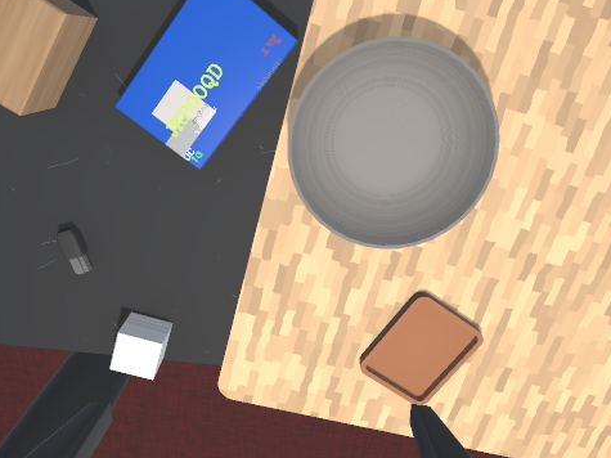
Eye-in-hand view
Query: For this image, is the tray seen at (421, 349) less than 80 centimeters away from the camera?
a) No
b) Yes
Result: b
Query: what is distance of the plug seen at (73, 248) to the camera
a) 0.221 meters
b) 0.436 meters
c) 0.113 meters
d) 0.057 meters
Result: b
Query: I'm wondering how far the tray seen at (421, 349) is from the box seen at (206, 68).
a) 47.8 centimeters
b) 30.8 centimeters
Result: b
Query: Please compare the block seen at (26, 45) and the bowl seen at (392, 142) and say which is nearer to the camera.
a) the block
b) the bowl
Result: a
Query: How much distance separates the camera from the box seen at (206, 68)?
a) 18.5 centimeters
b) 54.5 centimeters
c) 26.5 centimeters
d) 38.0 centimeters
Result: d
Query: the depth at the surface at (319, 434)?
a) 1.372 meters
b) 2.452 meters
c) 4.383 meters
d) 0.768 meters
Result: a
